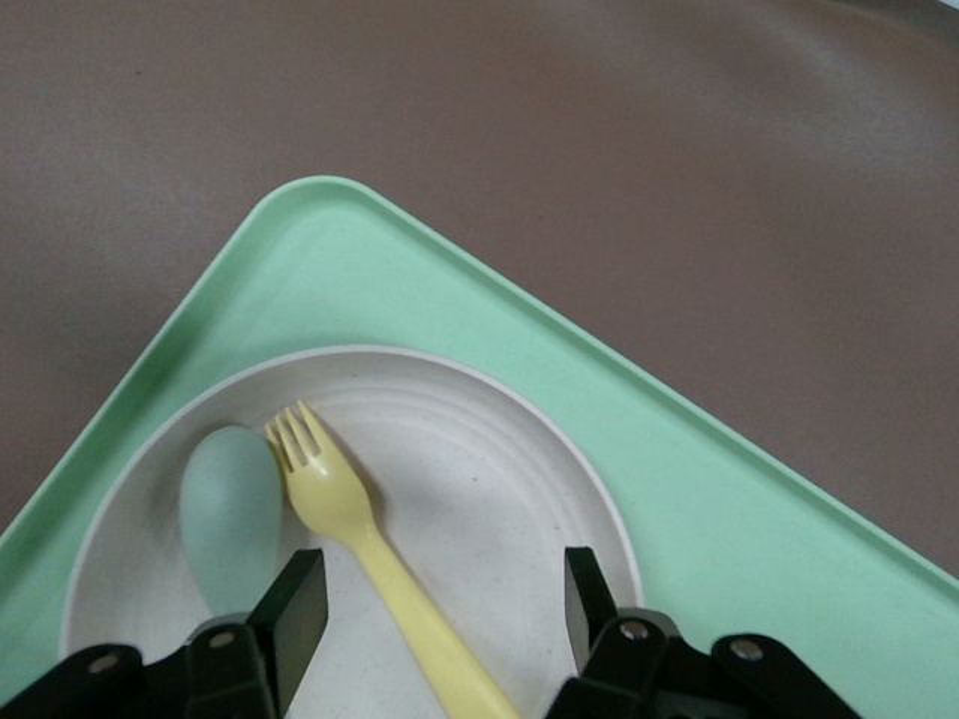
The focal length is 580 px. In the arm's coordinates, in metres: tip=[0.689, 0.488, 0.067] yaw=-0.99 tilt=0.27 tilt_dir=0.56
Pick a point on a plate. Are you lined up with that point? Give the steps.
Plate: pixel (495, 480)
Spot straight below the gripper: (453, 541)
Gap right in the picture ≈ 0.017 m
Gap up in the picture ≈ 0.024 m
Picture right, in the arm's axes = (cos(yaw), sin(yaw)) = (cos(-0.99), sin(-0.99)) = (0.549, -0.836)
Picture up, in the arm's axes = (-sin(yaw), cos(yaw)) = (0.836, 0.549)
Move = gap right × picture right + gap up × picture up = 0.017 × (0.549, -0.836) + 0.024 × (0.836, 0.549) = (0.029, -0.001) m
Target = tip + move = (0.689, 0.488) + (0.029, -0.001) = (0.718, 0.487) m
Distance to move = √(0.029² + (-0.001)²) = 0.029 m
Lined up (within 0.02 m)? 0.029 ≥ 0.02, so no
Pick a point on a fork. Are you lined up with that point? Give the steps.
Fork: pixel (360, 531)
Spot straight below the gripper: (453, 541)
Gap right in the picture ≈ -0.034 m
Gap up in the picture ≈ 0.007 m
Picture right, in the arm's axes = (cos(yaw), sin(yaw)) = (cos(-0.99), sin(-0.99)) = (0.549, -0.836)
Picture up, in the arm's axes = (-sin(yaw), cos(yaw)) = (0.836, 0.549)
Move = gap right × picture right + gap up × picture up = -0.034 × (0.549, -0.836) + 0.007 × (0.836, 0.549) = (-0.013, 0.032) m
Target = tip + move = (0.689, 0.488) + (-0.013, 0.032) = (0.676, 0.520) m
Distance to move = √((-0.013)² + 0.032²) = 0.035 m
Lined up (within 0.02 m)? 0.035 ≥ 0.02, so no
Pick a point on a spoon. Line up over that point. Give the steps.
Spoon: pixel (230, 501)
Spot straight below the gripper: (453, 541)
Gap right in the picture ≈ -0.075 m
Gap up in the picture ≈ 0.019 m
Picture right, in the arm's axes = (cos(yaw), sin(yaw)) = (cos(-0.99), sin(-0.99)) = (0.549, -0.836)
Picture up, in the arm's axes = (-sin(yaw), cos(yaw)) = (0.836, 0.549)
Move = gap right × picture right + gap up × picture up = -0.075 × (0.549, -0.836) + 0.019 × (0.836, 0.549) = (-0.025, 0.073) m
Target = tip + move = (0.689, 0.488) + (-0.025, 0.073) = (0.664, 0.561) m
Distance to move = √((-0.025)² + 0.073²) = 0.077 m
Lined up before moving (within 0.02 m)? 0.077 ≥ 0.02, so no
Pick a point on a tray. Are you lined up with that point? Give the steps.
Tray: pixel (705, 495)
Spot straight below the gripper: (453, 541)
Gap right in the picture ≈ 0.100 m
Gap up in the picture ≈ 0.016 m
Picture right, in the arm's axes = (cos(yaw), sin(yaw)) = (cos(-0.99), sin(-0.99)) = (0.549, -0.836)
Picture up, in the arm's axes = (-sin(yaw), cos(yaw)) = (0.836, 0.549)
Move = gap right × picture right + gap up × picture up = 0.100 × (0.549, -0.836) + 0.016 × (0.836, 0.549) = (0.068, -0.075) m
Target = tip + move = (0.689, 0.488) + (0.068, -0.075) = (0.757, 0.413) m
Distance to move = √(0.068² + (-0.075)²) = 0.101 m
Lined up (within 0.02 m)? 0.101 ≥ 0.02, so no
